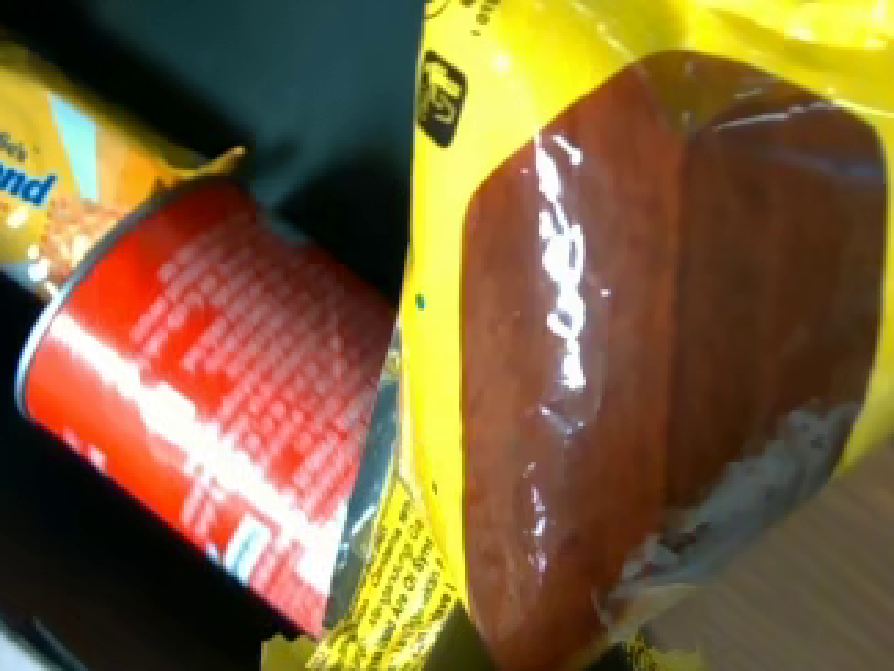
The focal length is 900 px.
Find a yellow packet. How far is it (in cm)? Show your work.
Pixel: (53, 169)
Opposite edges: (24, 285), (110, 109)
Size in the image = sqrt((110 - 24)**2 + (285 - 109)**2) = 196 px
True size ~ 4.7 cm
Distance from the camera = focal length * true size / size in the image = 900 * 4.7 / 196 = 21.6 cm
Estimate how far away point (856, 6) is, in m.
0.072
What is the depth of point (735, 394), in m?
0.066
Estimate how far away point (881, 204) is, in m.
0.066
